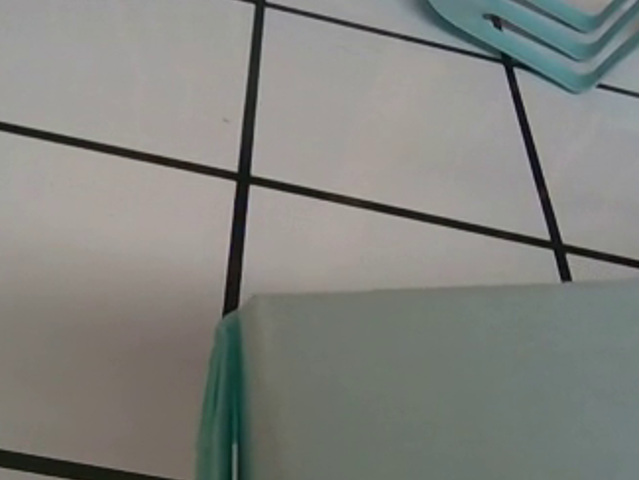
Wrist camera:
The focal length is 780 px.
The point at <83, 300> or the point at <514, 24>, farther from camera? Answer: The point at <514, 24>.
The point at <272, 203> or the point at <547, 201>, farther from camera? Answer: The point at <547, 201>.
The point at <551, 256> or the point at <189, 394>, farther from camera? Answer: The point at <551, 256>.
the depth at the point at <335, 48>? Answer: 11.5 inches.
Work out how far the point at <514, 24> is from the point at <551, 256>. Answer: 5.2 inches.
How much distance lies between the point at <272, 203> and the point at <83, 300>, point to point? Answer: 2.6 inches.
